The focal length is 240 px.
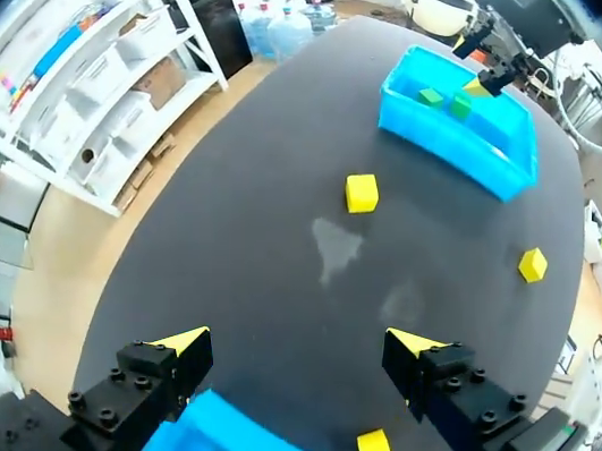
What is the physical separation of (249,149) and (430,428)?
1.419ft

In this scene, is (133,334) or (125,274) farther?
(125,274)

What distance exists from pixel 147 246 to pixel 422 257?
0.352m

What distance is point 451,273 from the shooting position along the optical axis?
0.232 metres

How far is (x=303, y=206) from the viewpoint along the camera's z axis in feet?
0.907

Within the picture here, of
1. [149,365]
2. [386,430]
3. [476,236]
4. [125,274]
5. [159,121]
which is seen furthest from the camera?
[159,121]

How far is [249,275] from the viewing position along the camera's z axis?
256 millimetres

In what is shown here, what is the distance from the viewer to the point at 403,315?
0.737 ft

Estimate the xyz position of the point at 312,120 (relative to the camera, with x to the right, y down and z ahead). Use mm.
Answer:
(17, -151, 319)

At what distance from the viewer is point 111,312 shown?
0.258 m

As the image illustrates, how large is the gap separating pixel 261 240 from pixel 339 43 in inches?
17.45

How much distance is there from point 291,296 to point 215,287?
8.9 cm

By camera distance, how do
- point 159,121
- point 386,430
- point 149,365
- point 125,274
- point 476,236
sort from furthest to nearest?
point 159,121, point 125,274, point 476,236, point 386,430, point 149,365

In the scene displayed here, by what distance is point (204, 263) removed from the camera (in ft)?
0.876

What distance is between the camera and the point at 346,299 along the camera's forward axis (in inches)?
9.35

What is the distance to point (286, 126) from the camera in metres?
0.320

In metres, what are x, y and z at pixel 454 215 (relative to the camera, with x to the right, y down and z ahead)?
(0.190, -0.016, 0.253)

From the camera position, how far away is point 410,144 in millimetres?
290

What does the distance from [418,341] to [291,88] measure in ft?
1.268

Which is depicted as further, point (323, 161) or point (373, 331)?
point (323, 161)

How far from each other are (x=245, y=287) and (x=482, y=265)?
287 millimetres

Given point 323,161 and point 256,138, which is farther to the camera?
point 256,138

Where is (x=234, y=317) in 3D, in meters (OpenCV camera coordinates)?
(-0.074, 0.101, 0.243)
